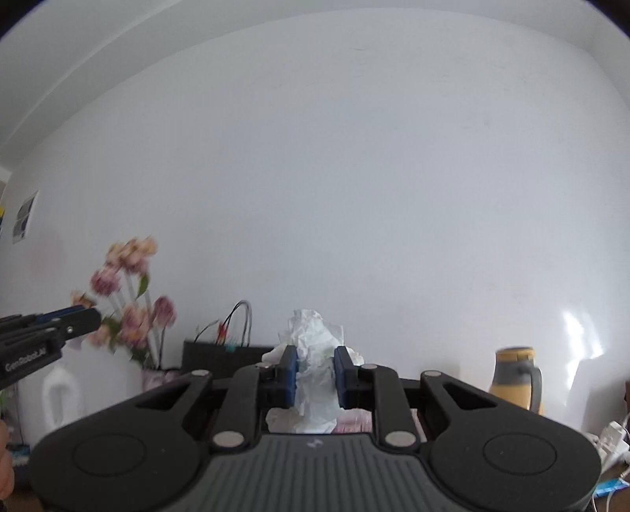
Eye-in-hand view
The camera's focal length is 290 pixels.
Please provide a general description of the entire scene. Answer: A black two-jawed gripper occupies the bottom of the view, with crumpled white material visible between its fingertips. Behind it, several household items, including pink flowers and a dark bag on the left and a yellow and grey vessel on the right, stand before a large, plain pale wall. Part of another black device and a hand appear at the left edge.
I'd like to know the distance between the yellow thermos at column 516, row 374 and the black paper bag at column 221, row 353. A rough figure will do. Answer: 60 centimetres
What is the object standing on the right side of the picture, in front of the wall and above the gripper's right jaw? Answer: A yellow and grey jug with a handle.
the black paper bag at column 221, row 353 vs the yellow thermos at column 516, row 374, which is further away Answer: The black paper bag
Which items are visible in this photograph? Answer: The photograph shows a black gripper, crumpled white material, pink flowers, a black bag with handles, a white jug-like container, a yellow and grey jug, white cables, part of another black device and part of a hand.
